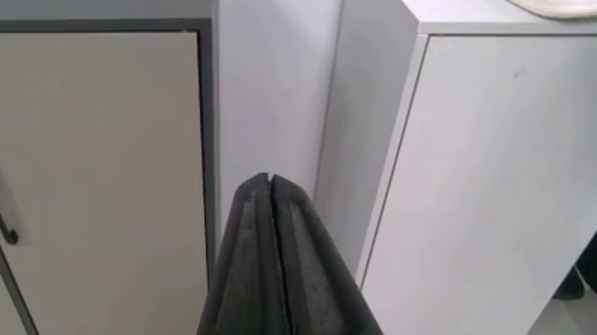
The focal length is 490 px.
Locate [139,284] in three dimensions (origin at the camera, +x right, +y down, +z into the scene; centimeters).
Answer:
(-20.1, 14.7, 58.9)

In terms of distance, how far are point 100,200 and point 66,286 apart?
15.6 centimetres

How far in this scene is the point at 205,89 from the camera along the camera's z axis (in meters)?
0.451

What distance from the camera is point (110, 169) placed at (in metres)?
0.479

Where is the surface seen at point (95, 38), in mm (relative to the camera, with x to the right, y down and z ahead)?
(-172, -110, 408)

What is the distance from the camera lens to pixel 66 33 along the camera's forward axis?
0.403 meters

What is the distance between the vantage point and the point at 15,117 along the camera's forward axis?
0.431 meters

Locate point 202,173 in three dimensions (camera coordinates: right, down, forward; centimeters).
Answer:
(-10.0, 0.6, 50.1)

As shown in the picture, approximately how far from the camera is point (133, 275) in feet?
1.896

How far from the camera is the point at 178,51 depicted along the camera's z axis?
42.6cm

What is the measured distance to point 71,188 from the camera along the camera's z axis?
486 mm

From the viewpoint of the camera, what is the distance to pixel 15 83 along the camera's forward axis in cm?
41.4

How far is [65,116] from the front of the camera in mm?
438
